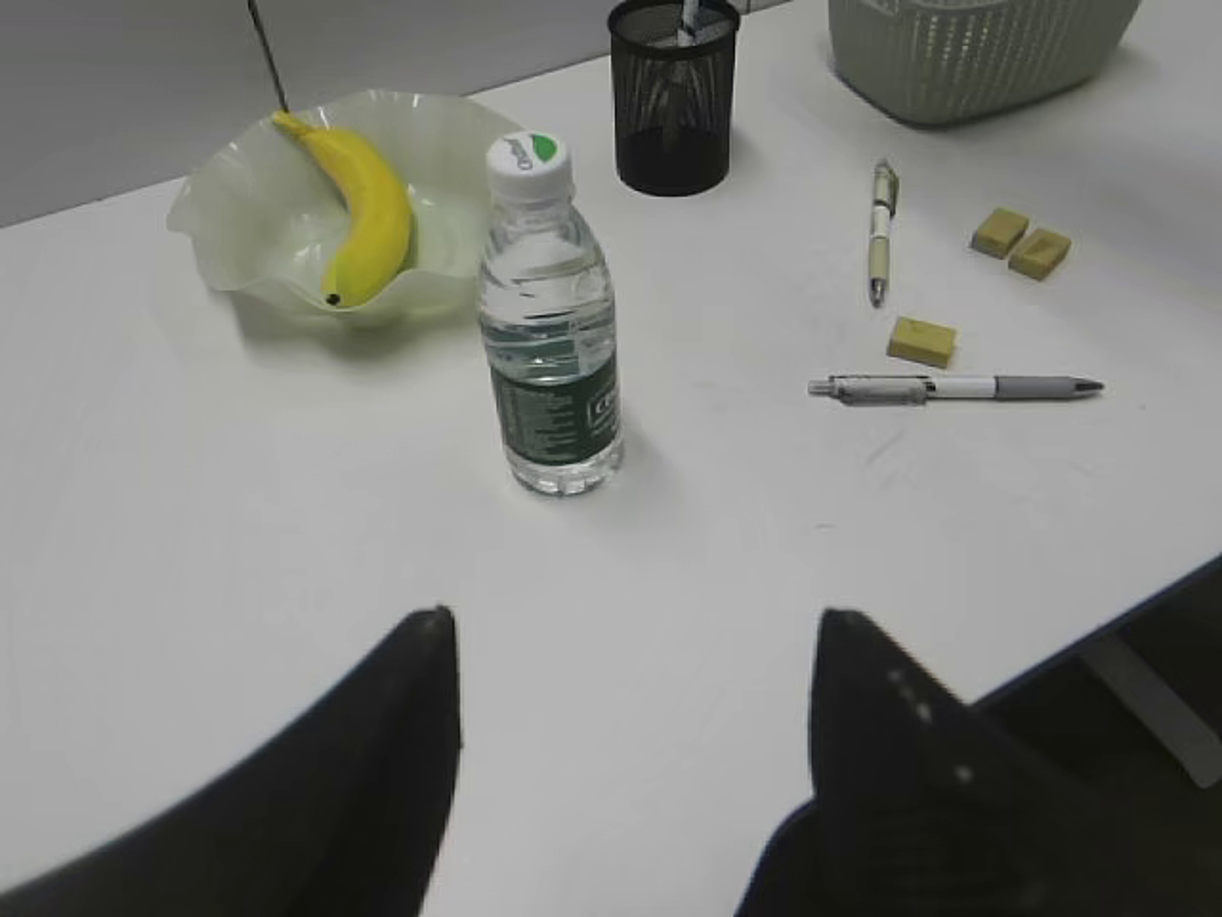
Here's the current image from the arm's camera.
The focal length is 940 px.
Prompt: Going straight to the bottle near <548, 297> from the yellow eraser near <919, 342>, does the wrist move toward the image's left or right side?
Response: left

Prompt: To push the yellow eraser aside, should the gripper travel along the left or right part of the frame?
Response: right

